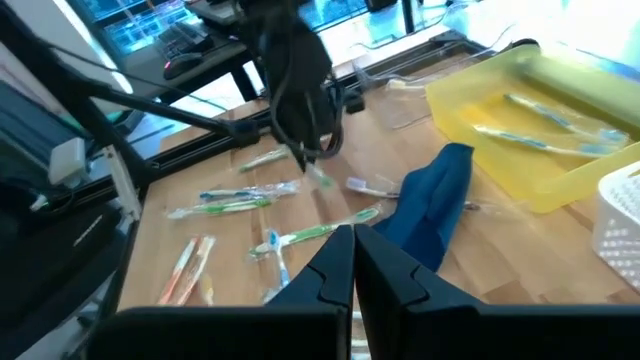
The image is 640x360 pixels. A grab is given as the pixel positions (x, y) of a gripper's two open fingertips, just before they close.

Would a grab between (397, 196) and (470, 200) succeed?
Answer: Yes

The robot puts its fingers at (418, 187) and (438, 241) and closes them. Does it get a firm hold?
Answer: No

